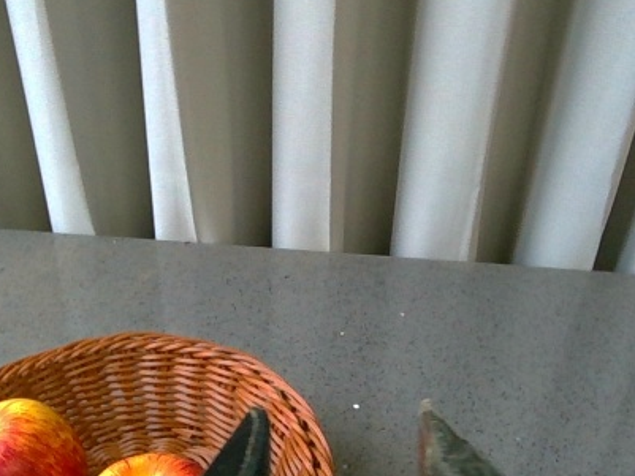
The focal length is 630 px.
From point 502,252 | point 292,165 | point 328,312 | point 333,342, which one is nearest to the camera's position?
point 333,342

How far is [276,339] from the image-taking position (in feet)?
1.746

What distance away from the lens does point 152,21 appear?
0.562 metres

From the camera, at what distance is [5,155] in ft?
2.315

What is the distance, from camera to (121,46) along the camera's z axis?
63.3 centimetres

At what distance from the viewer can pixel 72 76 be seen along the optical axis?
616 mm

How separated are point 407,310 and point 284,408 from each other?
0.259 metres

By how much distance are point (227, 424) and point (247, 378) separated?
0.129 ft

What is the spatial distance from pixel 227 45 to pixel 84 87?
15.2 centimetres

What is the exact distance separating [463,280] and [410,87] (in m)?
0.195

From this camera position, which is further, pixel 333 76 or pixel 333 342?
pixel 333 76

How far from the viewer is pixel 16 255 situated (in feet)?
2.150

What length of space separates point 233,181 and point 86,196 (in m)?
0.162

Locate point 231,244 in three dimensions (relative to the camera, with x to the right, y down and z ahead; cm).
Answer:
(-9.6, 0.8, 70.2)

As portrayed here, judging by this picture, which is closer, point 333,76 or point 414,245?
point 333,76

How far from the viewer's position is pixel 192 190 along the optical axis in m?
0.651

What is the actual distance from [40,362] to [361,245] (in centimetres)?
39.6

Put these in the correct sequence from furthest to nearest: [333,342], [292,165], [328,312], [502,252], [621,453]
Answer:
[502,252] → [292,165] → [328,312] → [333,342] → [621,453]

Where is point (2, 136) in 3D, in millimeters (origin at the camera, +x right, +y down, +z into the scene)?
(-352, -113, 695)

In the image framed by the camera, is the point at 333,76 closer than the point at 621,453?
No

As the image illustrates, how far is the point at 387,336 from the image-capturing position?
0.543 metres

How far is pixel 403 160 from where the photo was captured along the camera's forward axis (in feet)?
2.142

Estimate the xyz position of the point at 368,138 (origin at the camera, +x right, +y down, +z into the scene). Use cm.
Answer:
(4.9, -9.8, 64.2)
